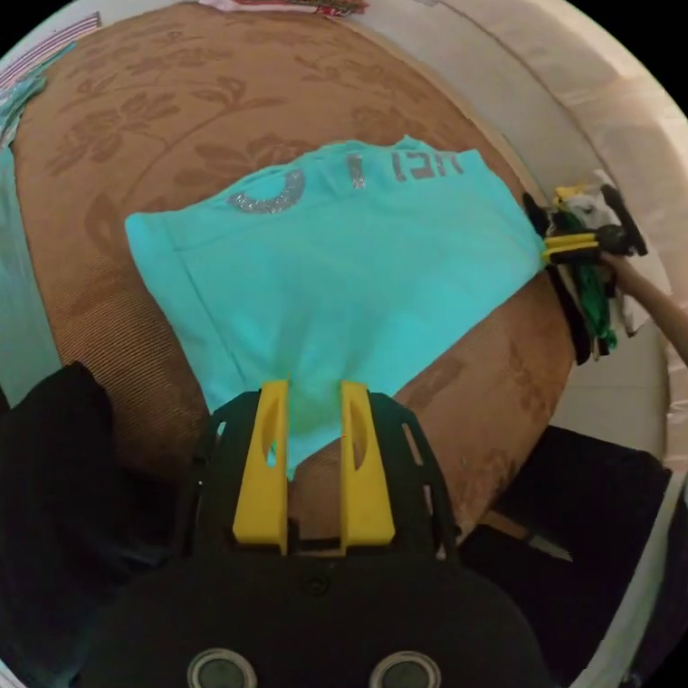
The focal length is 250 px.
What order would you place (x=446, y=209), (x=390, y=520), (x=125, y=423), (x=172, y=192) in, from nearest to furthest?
(x=390, y=520) < (x=125, y=423) < (x=172, y=192) < (x=446, y=209)

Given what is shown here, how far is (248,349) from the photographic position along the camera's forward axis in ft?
0.609

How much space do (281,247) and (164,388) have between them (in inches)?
6.08

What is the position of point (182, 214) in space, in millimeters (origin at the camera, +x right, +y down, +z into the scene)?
(-140, -124, 188)

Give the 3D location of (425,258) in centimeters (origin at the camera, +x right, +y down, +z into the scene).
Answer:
(8.9, -9.5, 26.9)

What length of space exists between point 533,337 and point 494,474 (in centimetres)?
24.3

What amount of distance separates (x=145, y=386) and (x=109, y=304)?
0.273ft

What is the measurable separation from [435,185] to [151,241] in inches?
13.20

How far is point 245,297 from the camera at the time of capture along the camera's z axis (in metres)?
0.196

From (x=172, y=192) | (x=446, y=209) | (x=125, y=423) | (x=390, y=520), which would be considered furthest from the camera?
(x=446, y=209)

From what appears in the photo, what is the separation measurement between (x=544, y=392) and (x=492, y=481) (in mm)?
201

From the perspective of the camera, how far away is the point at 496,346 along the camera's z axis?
323mm

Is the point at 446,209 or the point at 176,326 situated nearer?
the point at 176,326

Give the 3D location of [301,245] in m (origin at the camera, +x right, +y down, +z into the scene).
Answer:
(-0.037, -0.089, 0.222)

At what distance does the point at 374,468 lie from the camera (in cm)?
7.6

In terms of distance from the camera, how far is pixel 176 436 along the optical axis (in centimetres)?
16.2

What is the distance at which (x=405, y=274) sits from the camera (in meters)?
0.253

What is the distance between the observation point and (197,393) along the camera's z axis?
17.7 centimetres

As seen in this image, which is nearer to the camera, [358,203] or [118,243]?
[118,243]

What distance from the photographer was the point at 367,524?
5.9 centimetres

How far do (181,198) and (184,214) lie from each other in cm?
4.3

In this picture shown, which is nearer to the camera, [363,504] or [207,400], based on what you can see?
[363,504]

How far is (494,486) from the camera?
268 millimetres
